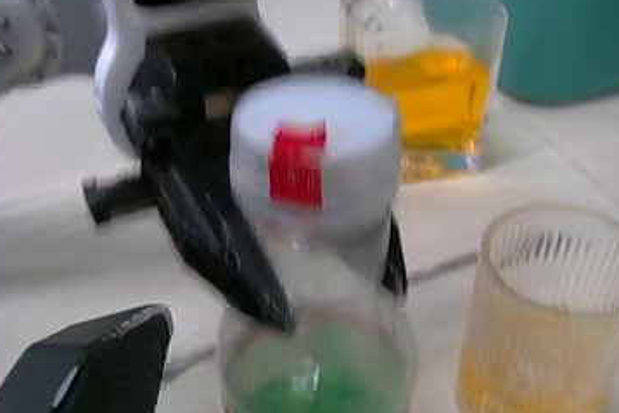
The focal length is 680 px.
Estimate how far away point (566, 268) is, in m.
0.31
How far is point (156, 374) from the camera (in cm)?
9.7
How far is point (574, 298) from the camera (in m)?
0.31
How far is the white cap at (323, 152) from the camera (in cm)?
14.4
